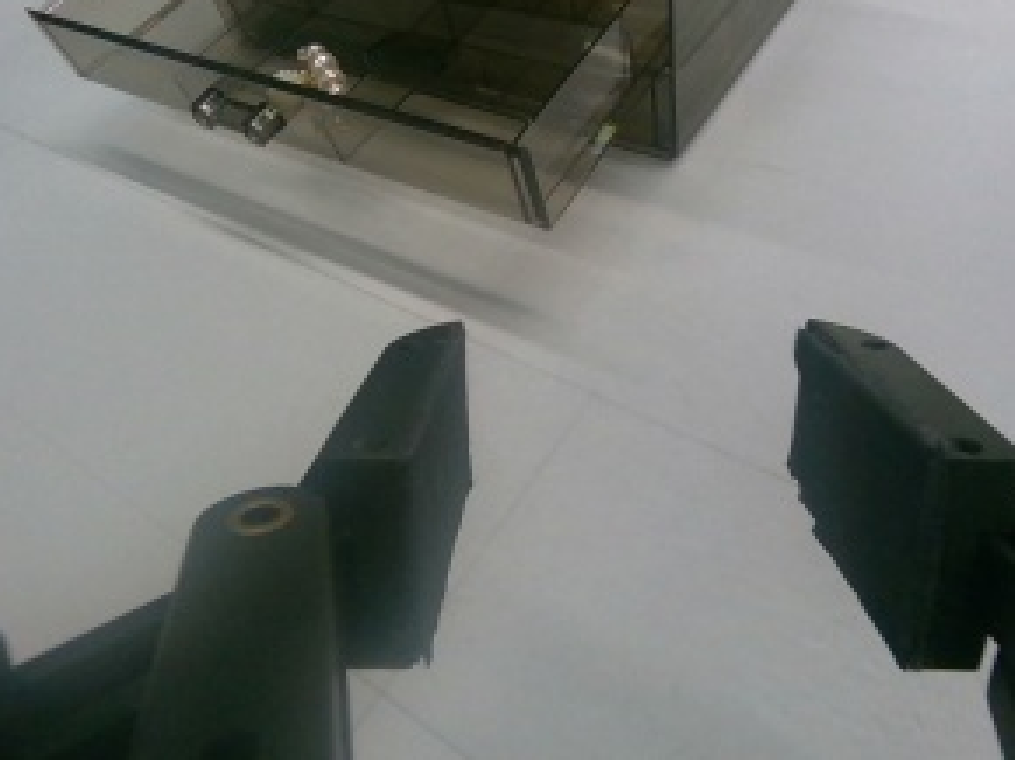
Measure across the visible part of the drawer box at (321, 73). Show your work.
Real size ≈ 24.8 cm
Opposite edges: (85, 73), (733, 73)
Size in pixels = 733 - 85 = 648 px
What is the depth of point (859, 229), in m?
0.238
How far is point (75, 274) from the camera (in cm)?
27.7
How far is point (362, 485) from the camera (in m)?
0.073
